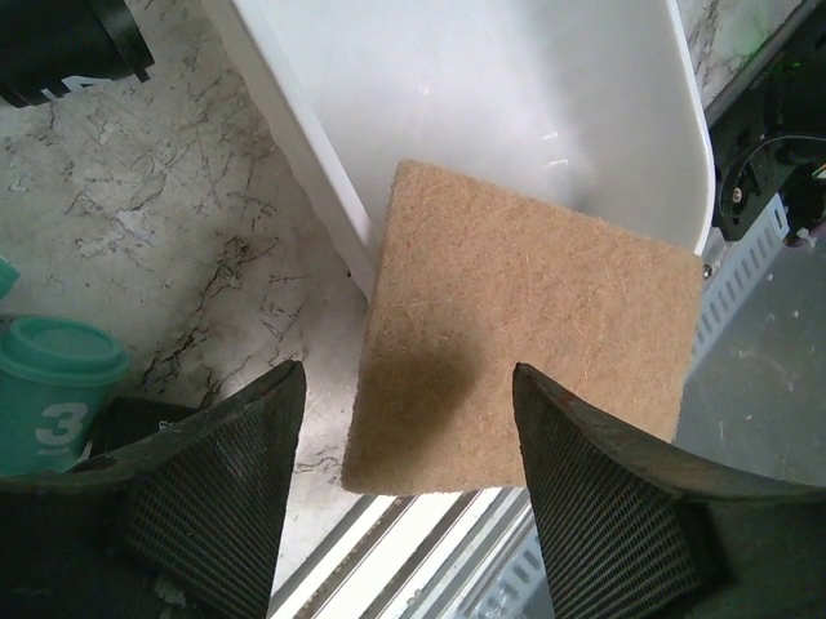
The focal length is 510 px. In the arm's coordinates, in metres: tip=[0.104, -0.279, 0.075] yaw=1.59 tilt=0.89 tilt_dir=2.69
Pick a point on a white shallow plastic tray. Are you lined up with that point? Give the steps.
White shallow plastic tray: pixel (563, 102)
Going straight down, the gripper lands at: (391, 372)
Error right in the picture ≈ 0.127 m
Error up in the picture ≈ 0.111 m
Picture right, in the arm's axes = (cos(yaw), sin(yaw)) = (cos(1.59), sin(1.59)) = (-0.019, 1.000)
Picture up, in the arm's axes = (-sin(yaw), cos(yaw)) = (-1.000, -0.019)
Move = error right × picture right + error up × picture up = 0.127 × (-0.019, 1.000) + 0.111 × (-1.000, -0.019) = (-0.113, 0.125) m
Goal = tip + move = (0.104, -0.279) + (-0.113, 0.125) = (-0.009, -0.154) m
Length of the move = √((-0.113)² + 0.125²) = 0.169 m
Lined up (within 0.02 m)? 0.169 ≥ 0.02, so no
